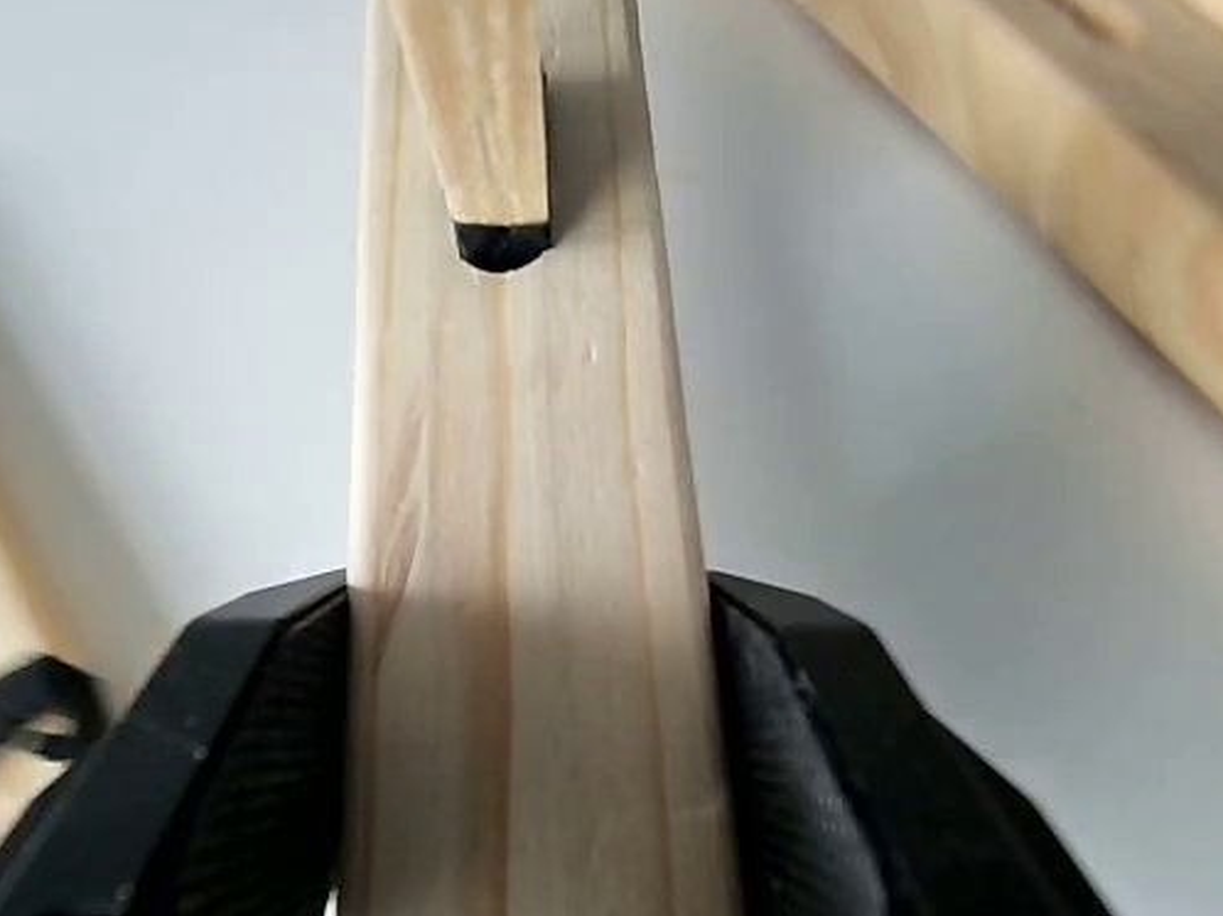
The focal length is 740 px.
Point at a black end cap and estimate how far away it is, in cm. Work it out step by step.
Location: (494, 249)
Endpoints: (460, 249), (546, 249)
Size in pixels = 546 - 460 = 86 px
Physical size ~ 1.1 cm
Depth = focal length * physical size / size in pixels = 740 * 1.1 / 86 = 9.5 cm
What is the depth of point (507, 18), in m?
0.077
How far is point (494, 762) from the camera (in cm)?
7.6
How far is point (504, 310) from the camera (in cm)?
9.3
